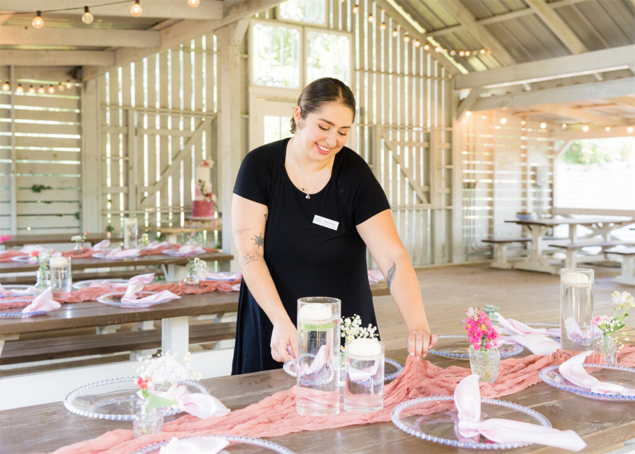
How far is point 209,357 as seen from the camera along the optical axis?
3.21m

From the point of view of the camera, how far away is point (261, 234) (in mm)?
2098

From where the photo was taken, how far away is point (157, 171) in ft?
27.5

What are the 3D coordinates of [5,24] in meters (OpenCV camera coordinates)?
(-3.03, -1.97, 6.22)

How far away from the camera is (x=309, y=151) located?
1987 millimetres

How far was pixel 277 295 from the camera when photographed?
1.92 meters

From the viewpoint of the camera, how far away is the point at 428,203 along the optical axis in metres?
10.7

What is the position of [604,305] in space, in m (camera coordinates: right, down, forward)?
(3.18, 0.87, 7.08)

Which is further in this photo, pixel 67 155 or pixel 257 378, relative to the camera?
pixel 67 155

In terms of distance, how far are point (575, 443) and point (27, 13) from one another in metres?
6.27

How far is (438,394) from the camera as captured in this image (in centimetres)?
152

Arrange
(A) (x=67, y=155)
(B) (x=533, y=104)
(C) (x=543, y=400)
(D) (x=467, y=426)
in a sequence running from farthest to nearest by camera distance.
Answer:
1. (B) (x=533, y=104)
2. (A) (x=67, y=155)
3. (C) (x=543, y=400)
4. (D) (x=467, y=426)

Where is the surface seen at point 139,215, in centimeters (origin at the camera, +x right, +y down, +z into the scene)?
(-229, -15, 826)

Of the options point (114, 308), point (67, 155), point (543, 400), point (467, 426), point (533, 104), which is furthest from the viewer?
point (533, 104)

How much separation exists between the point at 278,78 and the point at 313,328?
8.04 meters

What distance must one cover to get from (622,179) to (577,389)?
43.6ft

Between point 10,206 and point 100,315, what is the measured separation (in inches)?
223

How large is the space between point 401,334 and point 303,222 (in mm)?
3771

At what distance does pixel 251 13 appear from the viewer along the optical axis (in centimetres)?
544

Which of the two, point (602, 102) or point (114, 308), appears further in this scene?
point (602, 102)

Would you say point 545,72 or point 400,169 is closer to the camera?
point 545,72

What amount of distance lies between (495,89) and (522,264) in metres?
2.99

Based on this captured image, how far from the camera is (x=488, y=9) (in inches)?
361
